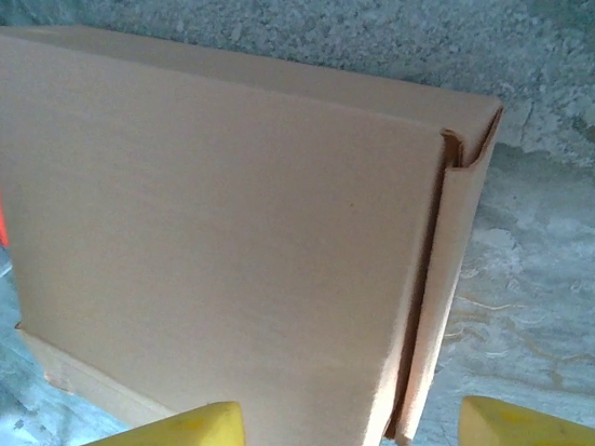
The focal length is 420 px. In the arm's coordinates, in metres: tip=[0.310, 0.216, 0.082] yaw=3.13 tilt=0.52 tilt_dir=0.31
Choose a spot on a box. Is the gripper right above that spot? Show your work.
Box: at (239, 227)
Going straight down, the gripper lands at: (371, 386)
Offset right in the image ≈ -0.036 m
Offset up in the image ≈ 0.033 m
Image right, in the arm's axes = (cos(yaw), sin(yaw)) = (cos(3.13), sin(3.13)) = (-1.000, 0.012)
Image up, in the arm's axes = (-sin(yaw), cos(yaw)) = (-0.012, -1.000)
Move = offset right · image right + offset up · image up = -0.036 · (-1.000, 0.012) + 0.033 · (-0.012, -1.000) = (0.036, -0.033) m
New position = tip + move = (0.310, 0.216) + (0.036, -0.033) = (0.346, 0.183) m
Length of the move = √(0.036² + (-0.033)²) = 0.049 m
Lined up (within 0.02 m)? 0.049 ≥ 0.02, so no
